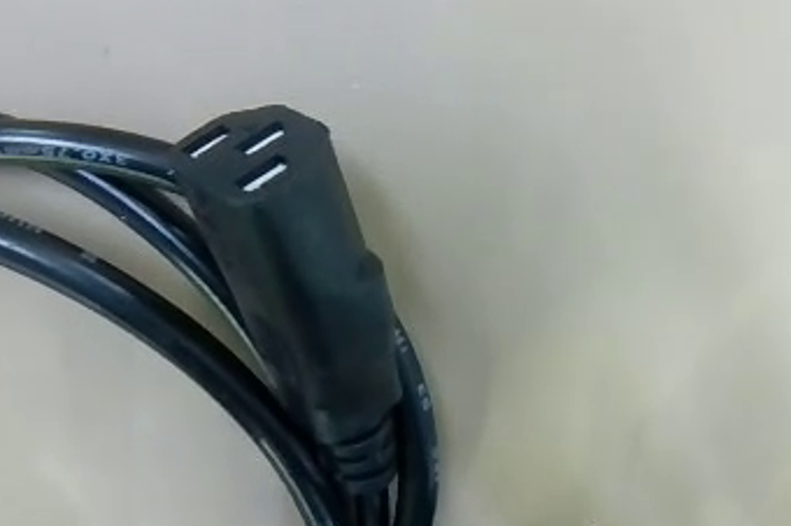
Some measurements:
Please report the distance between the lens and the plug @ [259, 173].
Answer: 9.5 centimetres.
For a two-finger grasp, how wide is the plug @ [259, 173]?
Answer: 1.9 centimetres.
